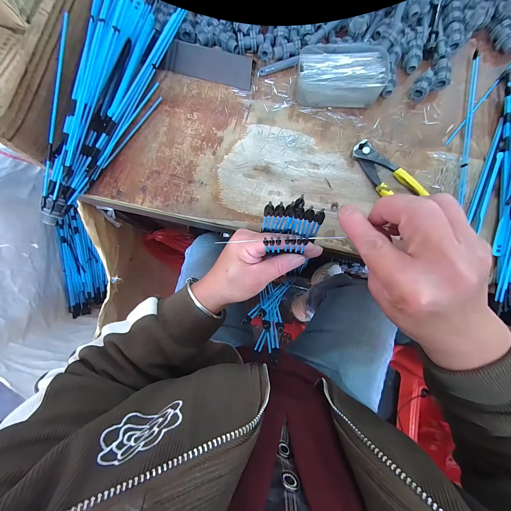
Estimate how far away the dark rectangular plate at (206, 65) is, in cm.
33.3
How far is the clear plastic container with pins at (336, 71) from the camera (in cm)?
32.3
